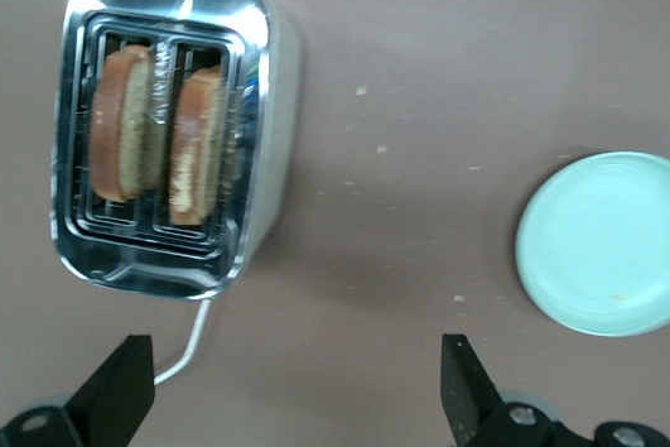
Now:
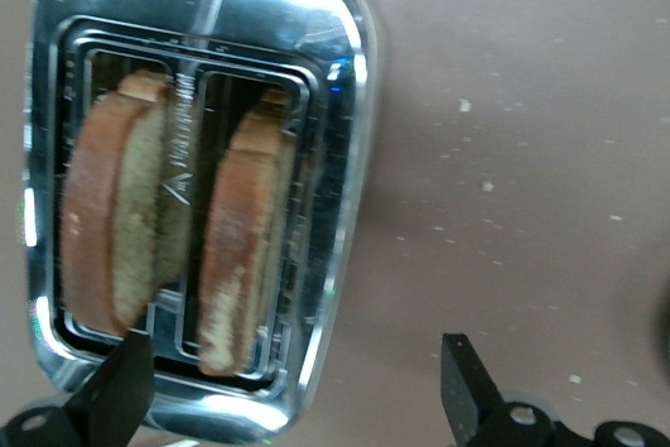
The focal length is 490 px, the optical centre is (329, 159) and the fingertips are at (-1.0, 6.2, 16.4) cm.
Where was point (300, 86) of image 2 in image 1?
[232, 49]
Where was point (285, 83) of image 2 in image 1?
[222, 47]
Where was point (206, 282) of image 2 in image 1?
[175, 150]
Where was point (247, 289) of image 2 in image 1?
[200, 151]
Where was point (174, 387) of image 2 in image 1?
[151, 255]
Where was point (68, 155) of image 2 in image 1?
[85, 99]
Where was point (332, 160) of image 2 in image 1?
[252, 92]
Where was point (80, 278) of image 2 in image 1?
[100, 152]
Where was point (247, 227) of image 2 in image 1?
[199, 116]
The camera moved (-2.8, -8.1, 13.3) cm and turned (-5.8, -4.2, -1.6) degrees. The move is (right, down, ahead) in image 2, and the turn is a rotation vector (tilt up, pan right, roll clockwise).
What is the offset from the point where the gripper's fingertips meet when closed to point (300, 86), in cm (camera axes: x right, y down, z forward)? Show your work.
Same point in image 1: (232, 49)
Lens distortion: small
Corrected for the turn = (232, 49) rotated by (5.8, 4.2, 1.6) degrees = (271, -5)
Parallax in y = -5 - 86 = -91 px
Pixels from centre = -5 - 159 = -164 px
Depth = (focal length * move down - pixels from centre * move ahead) / parallax = (490 * (-8.1) - (-164) * 13.3) / (-91) = (-3969 - (-2181.2)) / (-91) = -1787.8 / (-91) = 19.6 cm
Right of the camera = (x - centre x) * depth / focal length = (300 - 329) * 19.6 / 490 = -1.2 cm
Down from the camera = (y - centre y) * depth / focal length = (86 - 159) * 19.6 / 490 = -2.9 cm
Offset = (right, down, depth) - fingertips = (-1.2, -2.9, 19.6) - (-1.0, 6.2, 16.4) = (-0.2, -9.1, 3.2) cm
Between the fingers? no
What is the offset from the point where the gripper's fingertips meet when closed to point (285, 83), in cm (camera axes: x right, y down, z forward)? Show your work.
Same point in image 1: (222, 47)
Lens distortion: small
Corrected for the turn = (222, 47) rotated by (5.8, 4.2, 1.6) degrees = (260, -7)
Parallax in y = -7 - 83 = -90 px
Pixels from centre = -7 - 159 = -166 px
Depth = (focal length * move down - pixels from centre * move ahead) / parallax = (490 * (-8.1) - (-166) * 13.3) / (-90) = (-3969 - (-2207.8)) / (-90) = -1761.2 / (-90) = 19.6 cm
Right of the camera = (x - centre x) * depth / focal length = (285 - 329) * 19.6 / 490 = -1.8 cm
Down from the camera = (y - centre y) * depth / focal length = (83 - 159) * 19.6 / 490 = -3.0 cm
Offset = (right, down, depth) - fingertips = (-1.8, -3.0, 19.6) - (-1.0, 6.2, 16.4) = (-0.8, -9.2, 3.2) cm
Between the fingers? no
